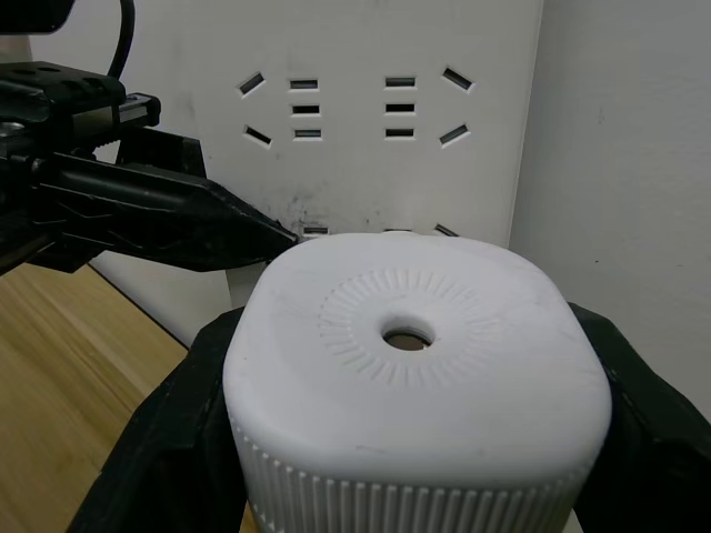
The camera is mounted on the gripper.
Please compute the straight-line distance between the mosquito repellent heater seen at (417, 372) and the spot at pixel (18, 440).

Best guess: 42.0 cm.

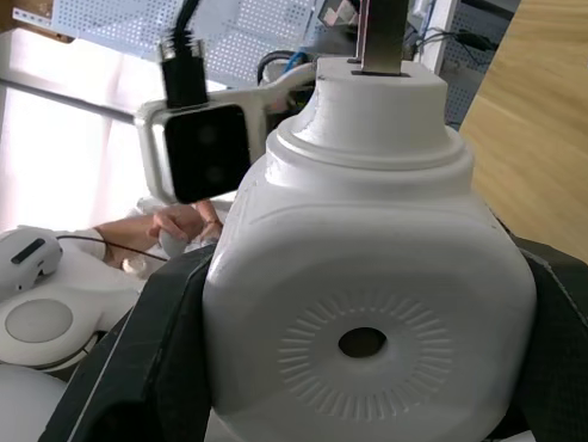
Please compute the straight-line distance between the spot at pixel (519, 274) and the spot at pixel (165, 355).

Best guess: 5.4 cm.

